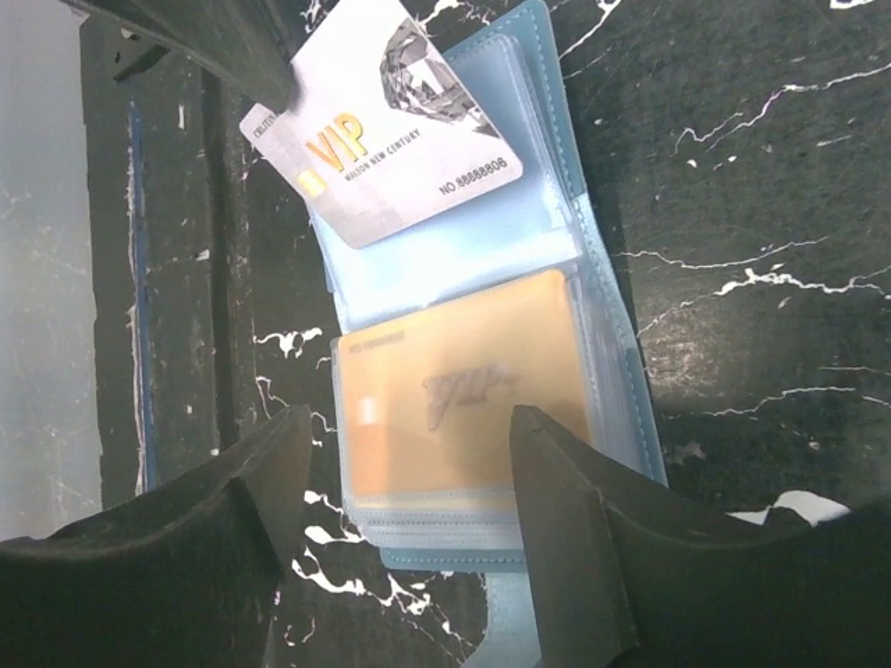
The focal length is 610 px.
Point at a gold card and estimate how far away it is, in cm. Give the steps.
Position in the image: (439, 369)
Opposite edges: (445, 303), (477, 490)
Size in the image = √((477 - 445)² + (490 - 303)²) = 190 px
True size ≈ 5.5 cm
Depth = focal length · true size / size in the image = 610 · 5.5 / 190 = 17.7 cm
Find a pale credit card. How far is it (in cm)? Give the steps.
Position in the image: (384, 145)
Opposite edges: (304, 48), (445, 209)
Size in the image = √((445 - 304)² + (209 - 48)²) = 214 px
True size ≈ 5.3 cm
Depth = focal length · true size / size in the image = 610 · 5.3 / 214 = 15.1 cm
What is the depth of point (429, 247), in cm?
18.5
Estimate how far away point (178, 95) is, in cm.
31.0
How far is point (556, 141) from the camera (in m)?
0.16
